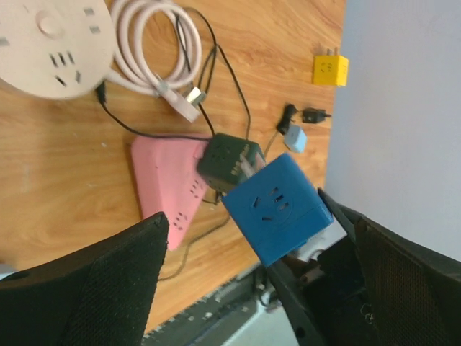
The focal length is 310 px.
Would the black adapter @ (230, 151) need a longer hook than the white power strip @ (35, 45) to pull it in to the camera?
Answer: Yes
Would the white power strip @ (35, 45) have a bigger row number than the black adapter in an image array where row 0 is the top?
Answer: No
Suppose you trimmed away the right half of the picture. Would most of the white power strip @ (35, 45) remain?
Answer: Yes
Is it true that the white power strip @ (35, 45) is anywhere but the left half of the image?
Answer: No
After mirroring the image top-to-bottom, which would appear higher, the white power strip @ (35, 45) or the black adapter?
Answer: The black adapter
